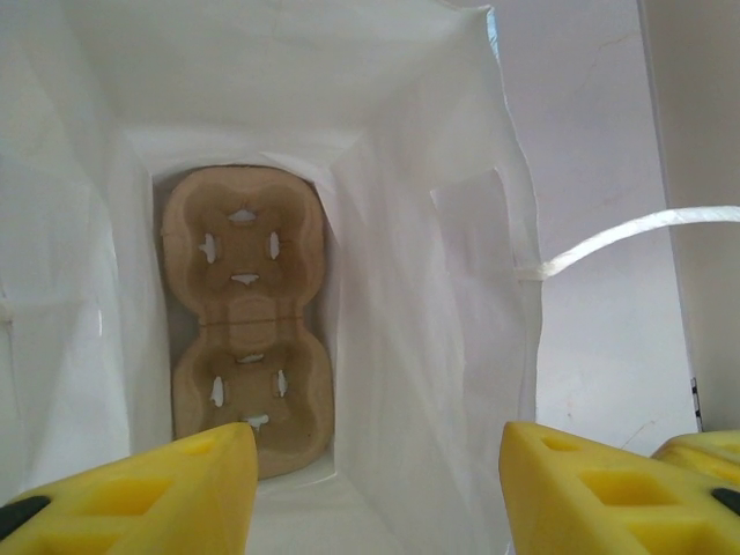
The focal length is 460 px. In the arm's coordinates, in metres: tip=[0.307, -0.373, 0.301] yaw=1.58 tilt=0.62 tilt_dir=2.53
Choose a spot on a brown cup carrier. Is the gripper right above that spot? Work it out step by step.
Brown cup carrier: pixel (243, 318)
Where the gripper would land: (247, 345)
Gap right in the image ~ -0.003 m
Gap up in the image ~ 0.018 m
Image right, in the arm's axes = (cos(yaw), sin(yaw)) = (cos(1.58), sin(1.58)) = (-0.009, 1.000)
Image up, in the arm's axes = (-sin(yaw), cos(yaw)) = (-1.000, -0.009)
Move = gap right * image right + gap up * image up = -0.003 * (-0.009, 1.000) + 0.018 * (-1.000, -0.009) = (-0.018, -0.003) m
Target = tip + move = (0.307, -0.373) + (-0.018, -0.003) = (0.289, -0.376) m
Distance to move = sqrt((-0.018)**2 + (-0.003)**2) = 0.018 m
Lined up (within 0.02 m)? 0.018 < 0.02, so yes
